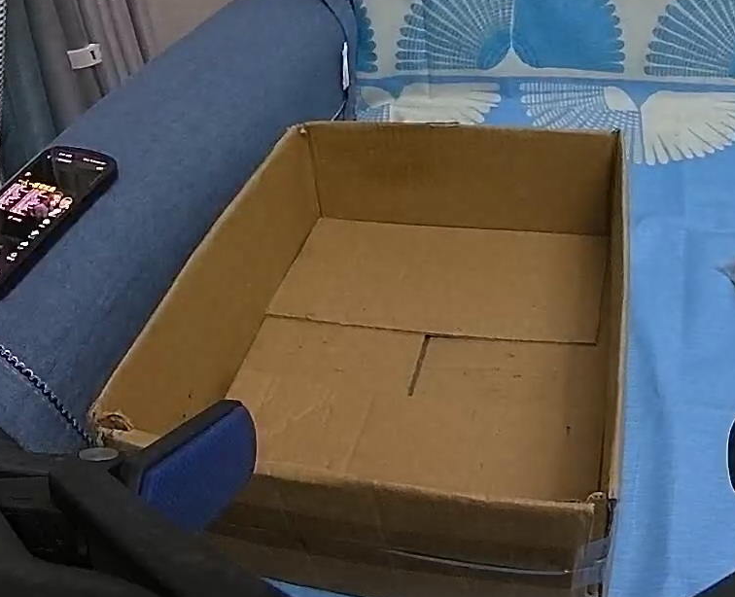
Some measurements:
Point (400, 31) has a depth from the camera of 84 cm.
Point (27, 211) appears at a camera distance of 50 cm.
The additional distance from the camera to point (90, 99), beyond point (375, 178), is 37 cm.
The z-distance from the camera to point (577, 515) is 31 cm.
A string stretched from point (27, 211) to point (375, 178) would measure 30 cm.
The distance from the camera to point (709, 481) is 43 cm.
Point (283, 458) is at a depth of 48 cm.
